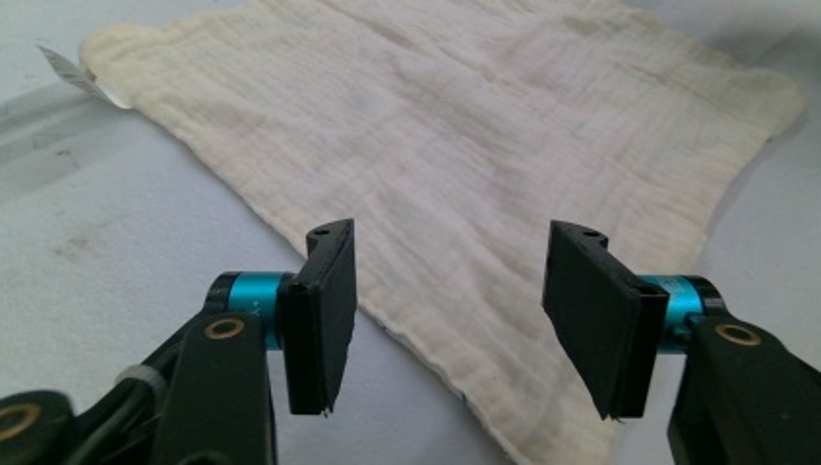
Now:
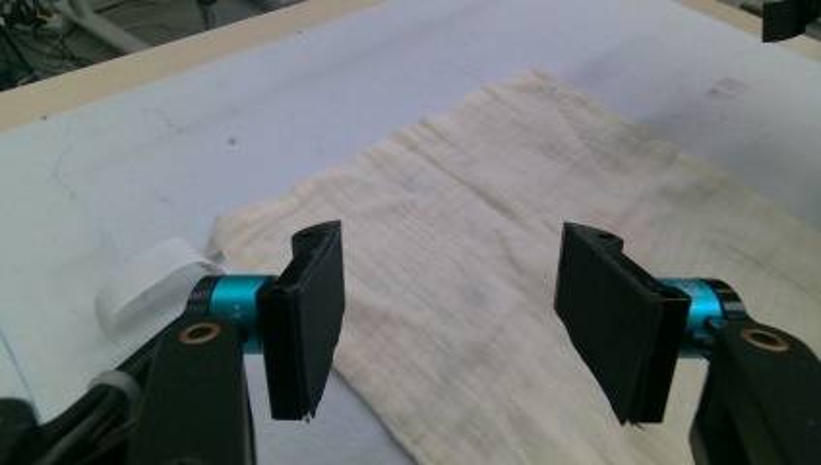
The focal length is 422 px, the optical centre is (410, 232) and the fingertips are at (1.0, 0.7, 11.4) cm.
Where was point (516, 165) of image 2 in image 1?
[418, 8]
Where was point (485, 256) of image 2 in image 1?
[373, 74]
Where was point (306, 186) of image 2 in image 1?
[192, 21]
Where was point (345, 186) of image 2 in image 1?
[235, 23]
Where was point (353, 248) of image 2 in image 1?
[234, 72]
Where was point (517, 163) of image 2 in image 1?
[421, 6]
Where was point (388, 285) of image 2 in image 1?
[267, 98]
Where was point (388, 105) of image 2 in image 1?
out of view
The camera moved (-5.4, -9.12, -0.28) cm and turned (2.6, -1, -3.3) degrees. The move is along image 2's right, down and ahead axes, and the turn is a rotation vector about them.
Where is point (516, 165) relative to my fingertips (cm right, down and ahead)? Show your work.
Same point in image 1: (418, 8)
Lens distortion: small
Without the rotation = (418, 8) rotated by (-2.6, 1, 3.3) degrees = (437, 33)
Parallax in y = 33 - 165 = -132 px
Pixels from centre = 33 - 232 = -199 px
Depth = (focal length × move down - pixels from centre × move ahead) / parallax = (422 × (-9.12) - (-199) × (-0.28)) / (-132) = (-3848.64 - 55.72) / (-132) = -3904.36 / (-132) = 29.6 cm
Right of the camera = (x - centre x) × depth / focal length = (516 - 410) × 29.6 / 422 = 7.4 cm
Down from the camera = (y - centre y) × depth / focal length = (165 - 232) × 29.6 / 422 = -4.7 cm
From the fingertips = (right, down, depth) - fingertips = (7.4, -4.7, 29.6) - (1.0, 0.7, 11.4) = (6.4, -5.4, 18.2) cm
Would closing now pinch that exact spot? no
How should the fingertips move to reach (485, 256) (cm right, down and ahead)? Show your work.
Same point in image 1: (373, 74)
Lens distortion: small
Without the rotation = (373, 74) rotated by (-2.6, 1, 3.3) degrees = (389, 94)
Parallax in y = 94 - 256 = -162 px
Pixels from centre = 94 - 232 = -138 px
Depth = (focal length × move down - pixels from centre × move ahead) / parallax = (422 × (-9.12) - (-138) × (-0.28)) / (-162) = (-3848.64 - 38.64) / (-162) = -3887.28 / (-162) = 24.0 cm
Right of the camera = (x - centre x) × depth / focal length = (485 - 410) × 24.0 / 422 = 4.3 cm
Down from the camera = (y - centre y) × depth / focal length = (256 - 232) × 24.0 / 422 = 1.4 cm
From the fingertips = (right, down, depth) - fingertips = (4.3, 1.4, 24.0) - (1.0, 0.7, 11.4) = (3.3, 0.7, 12.6) cm
Would closing now pinch that exact spot? no
